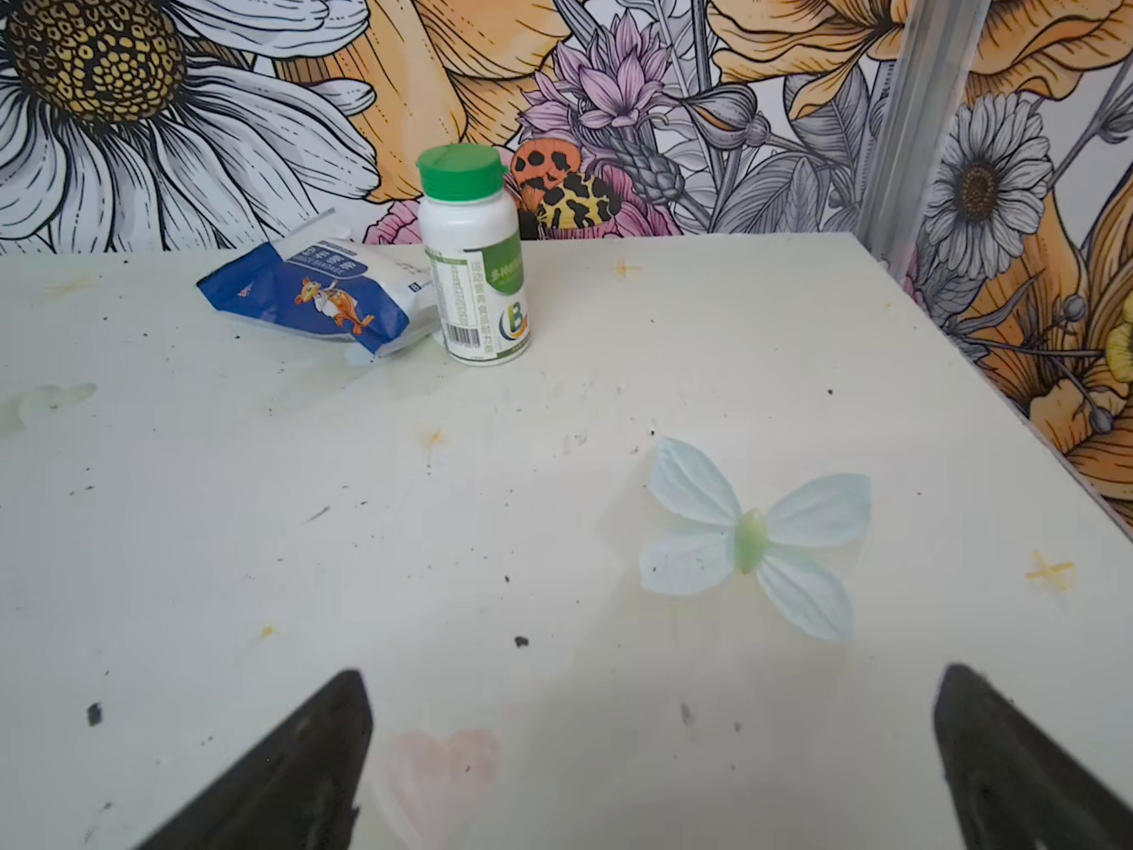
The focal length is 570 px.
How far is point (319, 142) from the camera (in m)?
0.414
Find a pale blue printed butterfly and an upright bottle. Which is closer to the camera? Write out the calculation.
Pale blue printed butterfly: at (748, 539), depth ≈ 24.4 cm
Upright bottle: at (472, 257), depth ≈ 29.0 cm
Depths: 24.4 < 29.0
Closer: pale blue printed butterfly
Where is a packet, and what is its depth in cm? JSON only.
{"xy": [312, 293], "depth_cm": 32.2}
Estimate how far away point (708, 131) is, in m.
0.455
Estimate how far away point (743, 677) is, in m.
0.199
